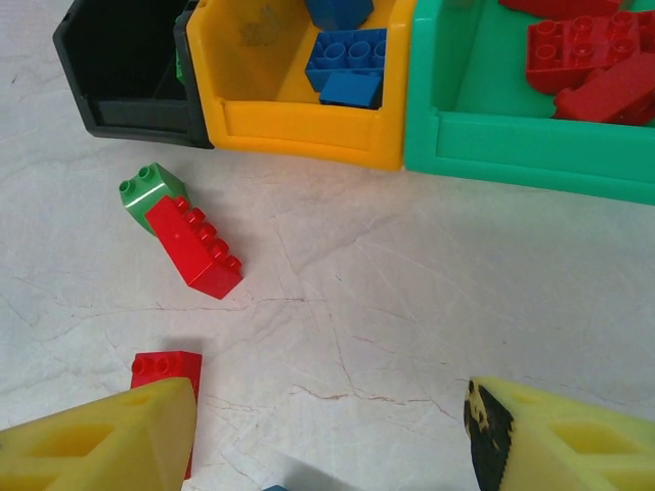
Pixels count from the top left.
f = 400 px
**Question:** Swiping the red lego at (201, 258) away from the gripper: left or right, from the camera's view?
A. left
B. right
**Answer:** A

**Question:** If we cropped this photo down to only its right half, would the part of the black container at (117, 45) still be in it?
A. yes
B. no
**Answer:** B

